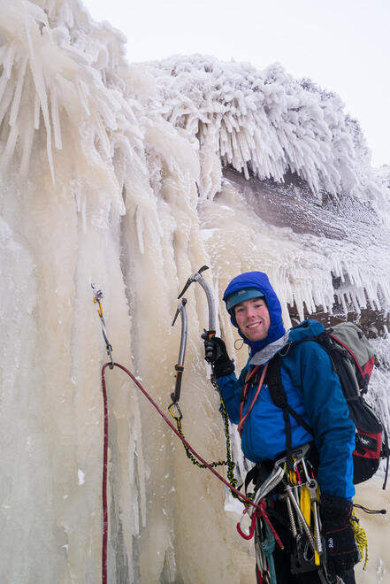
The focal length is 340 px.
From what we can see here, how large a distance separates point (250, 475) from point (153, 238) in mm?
1699

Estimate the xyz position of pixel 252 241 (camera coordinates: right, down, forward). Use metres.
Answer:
(0.66, -0.58, 3.88)

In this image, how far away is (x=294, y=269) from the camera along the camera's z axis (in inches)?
161

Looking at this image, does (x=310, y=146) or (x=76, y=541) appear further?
(x=310, y=146)

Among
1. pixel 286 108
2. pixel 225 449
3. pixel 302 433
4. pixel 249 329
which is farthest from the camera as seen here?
pixel 286 108

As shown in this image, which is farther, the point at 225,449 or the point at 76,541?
the point at 225,449

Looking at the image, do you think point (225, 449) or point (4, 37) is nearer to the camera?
point (4, 37)

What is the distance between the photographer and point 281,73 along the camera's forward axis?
449cm

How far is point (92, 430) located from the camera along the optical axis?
73.5 inches

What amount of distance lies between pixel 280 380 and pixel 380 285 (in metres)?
3.99

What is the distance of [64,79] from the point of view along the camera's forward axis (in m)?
1.99

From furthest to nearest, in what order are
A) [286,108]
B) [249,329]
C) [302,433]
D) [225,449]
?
[286,108], [225,449], [249,329], [302,433]

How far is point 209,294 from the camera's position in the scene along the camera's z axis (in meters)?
2.49

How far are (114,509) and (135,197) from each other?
2029 mm

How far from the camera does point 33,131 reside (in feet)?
6.85

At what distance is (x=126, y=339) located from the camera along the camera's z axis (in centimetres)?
221

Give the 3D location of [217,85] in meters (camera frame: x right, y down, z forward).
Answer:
(0.27, -2.44, 4.02)

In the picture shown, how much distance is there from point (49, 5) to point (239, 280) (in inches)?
81.1

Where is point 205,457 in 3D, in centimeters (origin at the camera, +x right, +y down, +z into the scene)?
(7, 109, 224)

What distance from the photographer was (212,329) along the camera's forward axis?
240 centimetres

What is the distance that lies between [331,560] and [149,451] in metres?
1.16

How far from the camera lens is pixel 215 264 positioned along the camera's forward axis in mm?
3420

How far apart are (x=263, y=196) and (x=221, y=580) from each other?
3.99m
